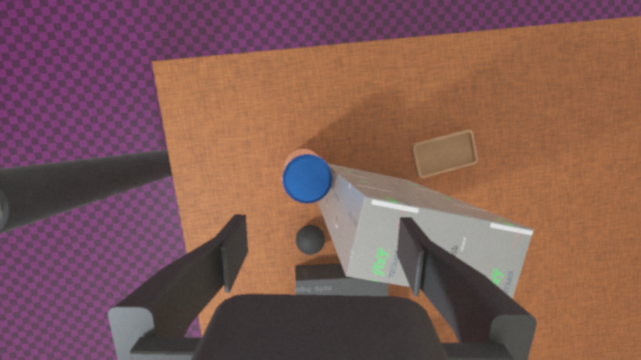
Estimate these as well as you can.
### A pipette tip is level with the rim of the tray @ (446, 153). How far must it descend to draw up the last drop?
0.3 inches

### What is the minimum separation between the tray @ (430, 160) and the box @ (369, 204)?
0.6 inches

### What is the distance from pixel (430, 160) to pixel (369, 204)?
11.6 inches

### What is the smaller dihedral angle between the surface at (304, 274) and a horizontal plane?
90 degrees

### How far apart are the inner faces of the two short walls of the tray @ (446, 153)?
3.4 inches

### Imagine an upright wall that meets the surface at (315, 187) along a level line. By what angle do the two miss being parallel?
90 degrees

